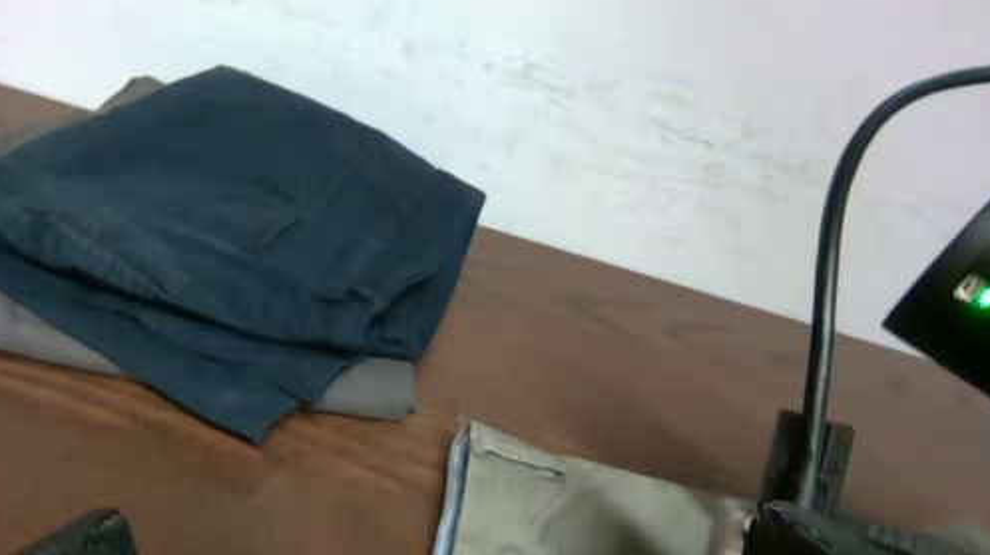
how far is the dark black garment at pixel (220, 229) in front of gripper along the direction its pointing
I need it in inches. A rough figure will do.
12 in
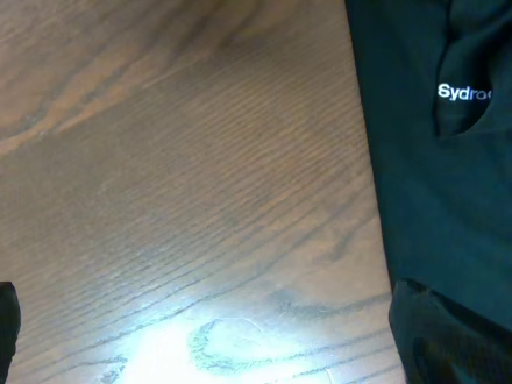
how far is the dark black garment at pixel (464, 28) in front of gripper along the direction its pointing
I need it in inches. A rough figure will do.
8 in
